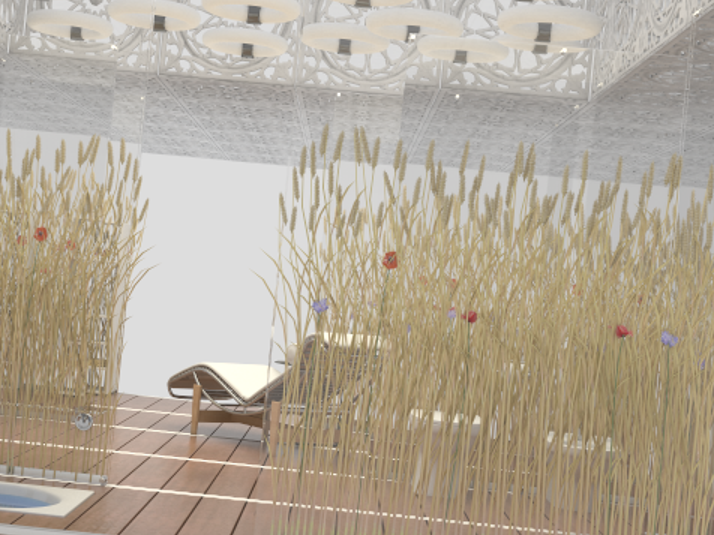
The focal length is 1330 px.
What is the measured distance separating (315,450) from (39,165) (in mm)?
2251

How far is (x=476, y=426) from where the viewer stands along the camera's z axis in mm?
5254

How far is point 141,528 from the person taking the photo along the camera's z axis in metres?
5.52

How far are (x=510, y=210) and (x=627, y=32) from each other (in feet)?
2.74

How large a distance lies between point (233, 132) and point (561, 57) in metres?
10.4

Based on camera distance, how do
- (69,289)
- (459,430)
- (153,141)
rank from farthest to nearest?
(153,141) > (69,289) > (459,430)

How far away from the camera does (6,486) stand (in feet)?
20.4

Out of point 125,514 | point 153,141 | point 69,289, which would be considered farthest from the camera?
point 153,141

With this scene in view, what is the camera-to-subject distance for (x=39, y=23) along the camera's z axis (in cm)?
652

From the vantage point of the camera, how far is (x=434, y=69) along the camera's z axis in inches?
208

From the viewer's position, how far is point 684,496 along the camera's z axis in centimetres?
526

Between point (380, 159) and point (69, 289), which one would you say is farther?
point (69, 289)

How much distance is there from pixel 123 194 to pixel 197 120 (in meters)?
8.15

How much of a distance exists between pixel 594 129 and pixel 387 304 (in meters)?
1.06

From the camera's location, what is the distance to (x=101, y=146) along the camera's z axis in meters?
6.51

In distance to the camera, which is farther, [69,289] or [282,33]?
[282,33]

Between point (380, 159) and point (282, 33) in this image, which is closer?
point (380, 159)

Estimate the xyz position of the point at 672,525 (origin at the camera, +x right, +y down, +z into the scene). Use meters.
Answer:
(1.23, 1.01, 5.26)

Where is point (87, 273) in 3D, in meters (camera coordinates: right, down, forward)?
(-1.33, 0.03, 6.50)

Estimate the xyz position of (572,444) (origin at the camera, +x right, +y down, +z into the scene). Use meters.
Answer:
(0.84, 0.69, 5.26)

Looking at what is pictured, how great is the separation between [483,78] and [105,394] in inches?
99.1

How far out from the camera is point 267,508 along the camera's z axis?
5242 millimetres

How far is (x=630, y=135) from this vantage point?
5282 mm
